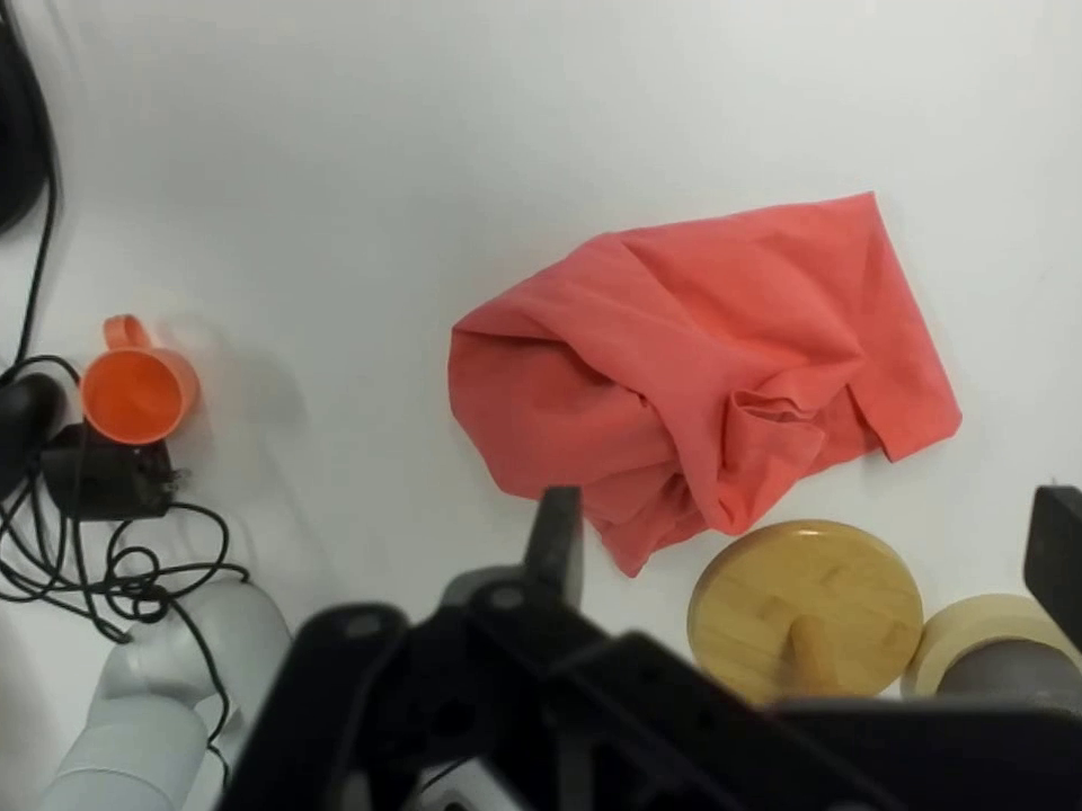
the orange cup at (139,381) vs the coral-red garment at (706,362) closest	coral-red garment
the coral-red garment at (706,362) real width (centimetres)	17.5
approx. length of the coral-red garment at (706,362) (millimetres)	262
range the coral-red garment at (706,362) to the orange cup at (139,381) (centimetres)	35.5
